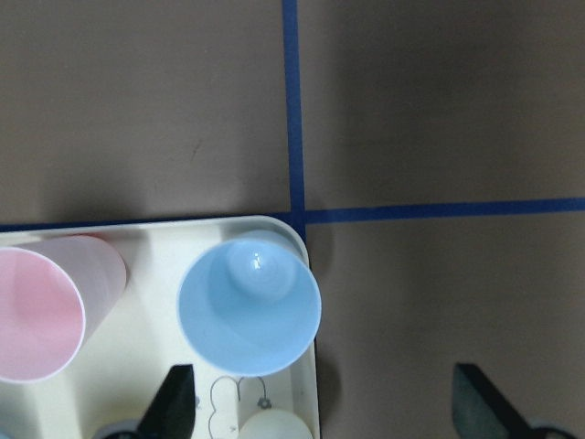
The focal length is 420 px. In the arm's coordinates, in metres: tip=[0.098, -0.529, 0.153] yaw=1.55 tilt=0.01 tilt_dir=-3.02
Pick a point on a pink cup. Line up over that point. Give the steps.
Pink cup: at (41, 311)
Where the gripper would land: (318, 311)
Error right in the image ≈ -0.179 m
Error up in the image ≈ -0.010 m
Image right, in the arm's axes = (cos(yaw), sin(yaw)) = (cos(1.55), sin(1.55)) = (0.021, 1.000)
Image up, in the arm's axes = (-sin(yaw), cos(yaw)) = (-1.000, 0.021)
Move = error right · image right + error up · image up = -0.179 · (0.021, 1.000) + (-0.010) · (-1.000, 0.021) = (0.006, -0.179) m
Target = tip + move = (0.098, -0.529) + (0.006, -0.179) = (0.104, -0.708) m
Distance to move = √(0.006² + (-0.179)²) = 0.179 m
Lined up before moving (within 0.02 m)? 0.179 ≥ 0.02, so no
